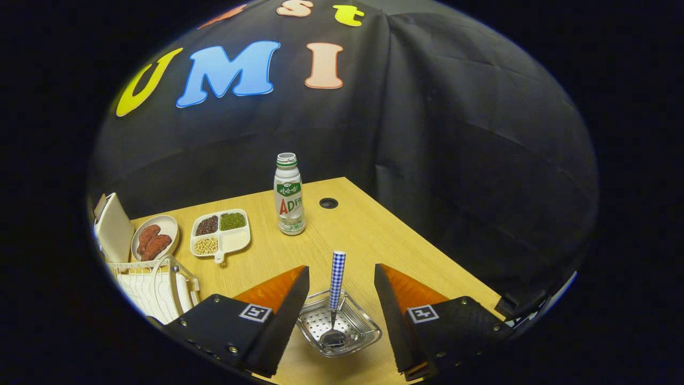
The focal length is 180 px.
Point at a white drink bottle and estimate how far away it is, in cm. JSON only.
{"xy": [288, 195], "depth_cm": 31.0}
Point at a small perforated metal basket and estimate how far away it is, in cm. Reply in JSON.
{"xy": [363, 326], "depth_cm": 18.5}
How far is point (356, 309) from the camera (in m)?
0.214
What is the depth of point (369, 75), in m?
0.634
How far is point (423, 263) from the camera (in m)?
0.322
